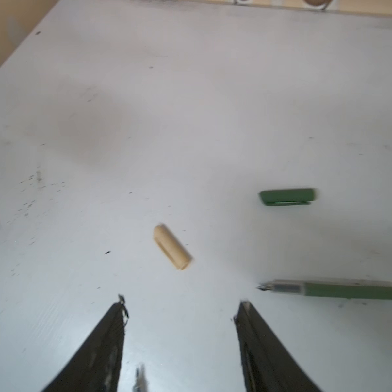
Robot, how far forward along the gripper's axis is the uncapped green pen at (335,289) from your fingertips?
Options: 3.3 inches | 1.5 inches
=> 3.3 inches
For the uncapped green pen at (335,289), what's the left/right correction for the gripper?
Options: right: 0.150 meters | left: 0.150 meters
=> right: 0.150 meters
